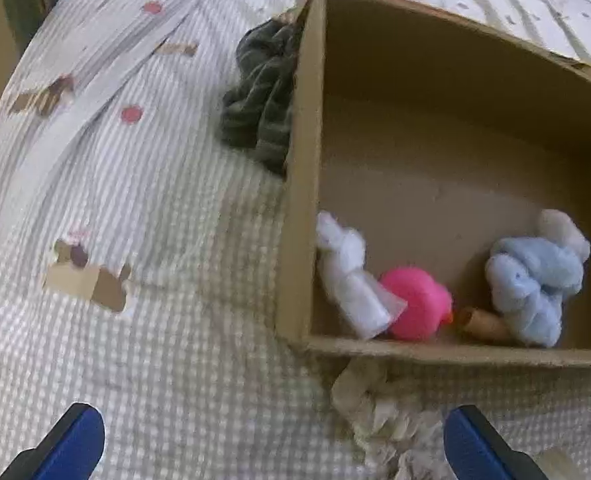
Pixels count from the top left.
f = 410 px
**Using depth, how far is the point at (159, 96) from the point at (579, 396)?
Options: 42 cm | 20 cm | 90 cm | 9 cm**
42 cm

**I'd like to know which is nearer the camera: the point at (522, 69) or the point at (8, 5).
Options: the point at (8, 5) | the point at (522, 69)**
the point at (522, 69)

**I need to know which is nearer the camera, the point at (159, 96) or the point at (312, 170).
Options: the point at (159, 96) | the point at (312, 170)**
the point at (312, 170)

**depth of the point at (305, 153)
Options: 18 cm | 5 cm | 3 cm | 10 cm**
18 cm

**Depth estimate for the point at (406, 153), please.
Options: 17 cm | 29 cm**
29 cm

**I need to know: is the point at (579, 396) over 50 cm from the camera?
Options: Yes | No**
No

